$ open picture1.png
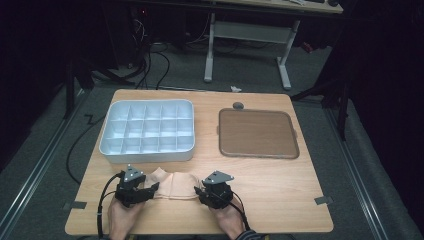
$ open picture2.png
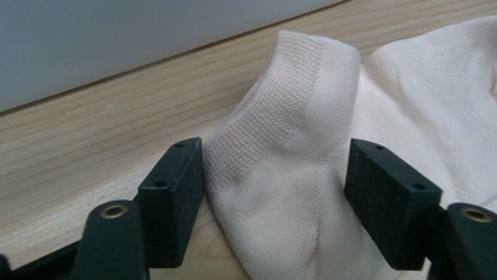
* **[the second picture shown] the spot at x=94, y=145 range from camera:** 11.4cm
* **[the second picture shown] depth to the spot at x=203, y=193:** 9.4cm
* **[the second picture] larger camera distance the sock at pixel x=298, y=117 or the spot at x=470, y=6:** The spot at x=470, y=6
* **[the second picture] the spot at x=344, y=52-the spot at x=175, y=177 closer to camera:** The spot at x=175, y=177
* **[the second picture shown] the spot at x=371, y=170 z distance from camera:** 8.0cm
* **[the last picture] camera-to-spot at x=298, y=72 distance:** 8.7cm
